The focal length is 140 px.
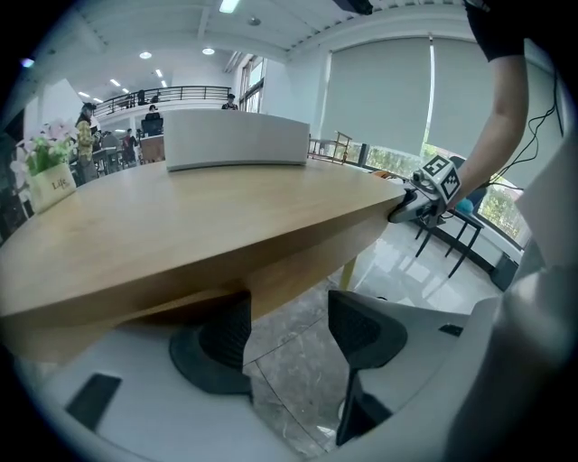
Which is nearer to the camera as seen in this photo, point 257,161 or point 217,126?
point 217,126

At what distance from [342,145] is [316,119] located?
976 millimetres

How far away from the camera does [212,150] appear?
17.1 centimetres

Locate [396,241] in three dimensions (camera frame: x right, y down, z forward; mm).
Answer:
(884, 117, 966)

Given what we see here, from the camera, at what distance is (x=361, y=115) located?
1.63m

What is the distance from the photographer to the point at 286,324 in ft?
1.34

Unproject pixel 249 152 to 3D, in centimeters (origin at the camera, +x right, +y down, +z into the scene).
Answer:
(-6.7, -12.3, 20.4)

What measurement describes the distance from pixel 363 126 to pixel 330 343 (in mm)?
2555

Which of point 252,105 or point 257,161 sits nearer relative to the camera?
point 257,161

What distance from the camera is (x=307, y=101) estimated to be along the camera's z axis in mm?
2123

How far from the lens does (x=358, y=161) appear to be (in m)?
2.05

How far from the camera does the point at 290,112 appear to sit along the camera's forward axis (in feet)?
8.46

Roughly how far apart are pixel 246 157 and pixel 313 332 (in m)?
0.53

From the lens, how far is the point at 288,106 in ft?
8.39

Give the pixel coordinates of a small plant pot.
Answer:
[50, 177]

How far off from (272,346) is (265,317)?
10.3cm

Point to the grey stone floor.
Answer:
[291, 384]

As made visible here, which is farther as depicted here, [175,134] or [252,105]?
[252,105]

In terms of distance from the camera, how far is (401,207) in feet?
0.83
